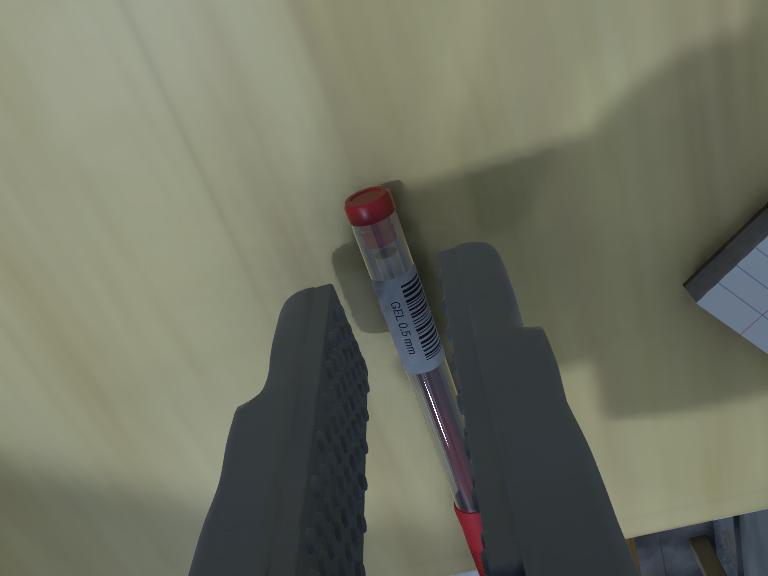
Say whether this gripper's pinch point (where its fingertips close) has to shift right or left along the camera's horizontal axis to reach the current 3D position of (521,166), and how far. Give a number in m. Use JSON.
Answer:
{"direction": "right", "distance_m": 0.024}

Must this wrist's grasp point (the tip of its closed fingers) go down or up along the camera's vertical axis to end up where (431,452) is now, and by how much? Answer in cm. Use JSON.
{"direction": "down", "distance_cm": 4.4}

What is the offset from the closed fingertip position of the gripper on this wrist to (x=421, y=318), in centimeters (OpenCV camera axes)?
(0.5, 0.9, -0.4)

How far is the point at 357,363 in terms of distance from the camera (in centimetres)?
12.9

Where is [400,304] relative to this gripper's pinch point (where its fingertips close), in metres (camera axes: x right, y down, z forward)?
(0.000, 0.006, -0.007)

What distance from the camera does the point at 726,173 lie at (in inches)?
5.35

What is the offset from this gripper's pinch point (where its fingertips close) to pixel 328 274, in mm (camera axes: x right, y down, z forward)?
(-15, -1, 1)

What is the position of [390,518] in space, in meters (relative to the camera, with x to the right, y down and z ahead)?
(0.002, 0.062, 0.183)

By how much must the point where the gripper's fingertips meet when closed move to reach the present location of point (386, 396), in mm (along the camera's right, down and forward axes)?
(-3, 28, 17)

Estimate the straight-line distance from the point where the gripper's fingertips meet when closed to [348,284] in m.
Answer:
0.011

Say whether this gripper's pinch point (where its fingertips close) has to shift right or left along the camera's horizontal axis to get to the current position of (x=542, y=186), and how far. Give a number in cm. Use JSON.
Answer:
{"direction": "right", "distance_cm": 2.9}

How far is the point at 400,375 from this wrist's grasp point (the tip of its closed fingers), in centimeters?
2.7

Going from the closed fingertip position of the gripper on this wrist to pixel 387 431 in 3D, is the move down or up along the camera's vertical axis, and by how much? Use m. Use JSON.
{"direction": "down", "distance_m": 0.038}

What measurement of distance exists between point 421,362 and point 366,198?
1.48 inches

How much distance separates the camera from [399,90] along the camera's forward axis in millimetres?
128

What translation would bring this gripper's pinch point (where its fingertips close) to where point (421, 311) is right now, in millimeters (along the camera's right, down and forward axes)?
(5, 7, -4)

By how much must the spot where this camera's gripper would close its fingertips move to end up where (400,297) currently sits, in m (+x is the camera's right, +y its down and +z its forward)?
(0.000, 0.004, -0.008)

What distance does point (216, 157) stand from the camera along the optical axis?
0.440ft
